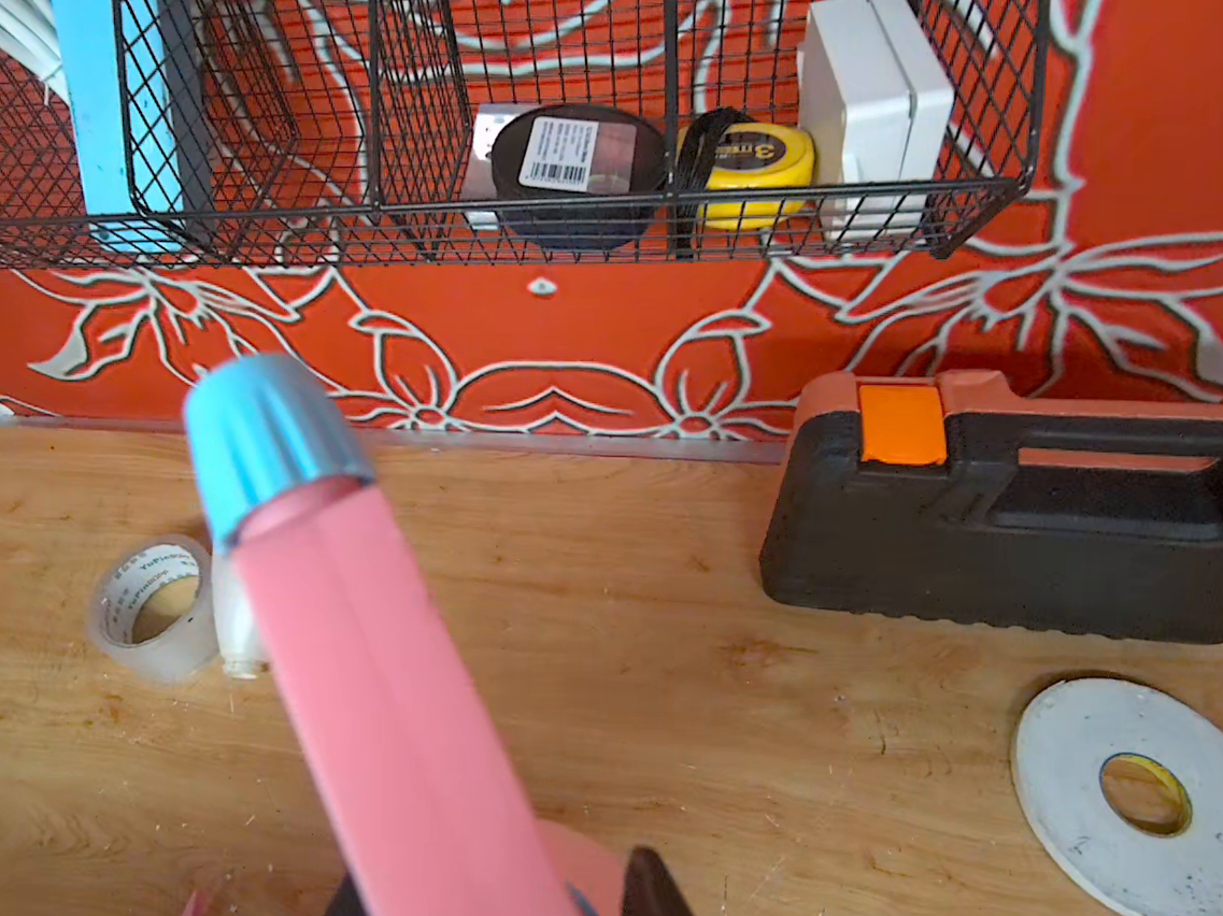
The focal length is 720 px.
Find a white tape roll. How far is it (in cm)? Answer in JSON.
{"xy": [169, 560], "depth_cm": 56.3}
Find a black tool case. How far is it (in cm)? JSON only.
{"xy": [965, 502], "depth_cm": 33.8}
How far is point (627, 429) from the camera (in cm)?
61.1
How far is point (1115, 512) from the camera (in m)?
0.338
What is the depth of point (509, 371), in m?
0.588
